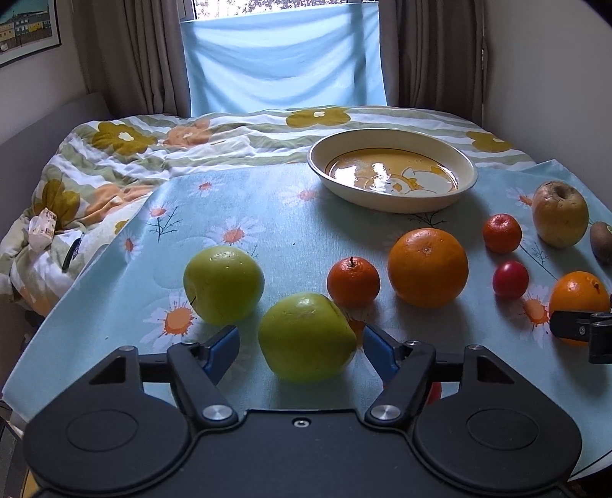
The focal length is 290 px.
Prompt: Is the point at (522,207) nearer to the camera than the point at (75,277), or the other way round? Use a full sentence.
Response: Comparing how far the point at (75,277) and the point at (522,207) are from the camera, the nearer is the point at (522,207).

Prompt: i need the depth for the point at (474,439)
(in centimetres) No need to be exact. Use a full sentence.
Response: The camera depth at the point at (474,439) is 5 cm.

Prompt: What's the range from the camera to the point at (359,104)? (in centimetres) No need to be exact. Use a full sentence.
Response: Measured from the camera, the point at (359,104) is 145 cm away.

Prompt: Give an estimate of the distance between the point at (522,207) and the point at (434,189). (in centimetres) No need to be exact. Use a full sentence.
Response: The 3D distance between the point at (522,207) and the point at (434,189) comes to 13 cm.

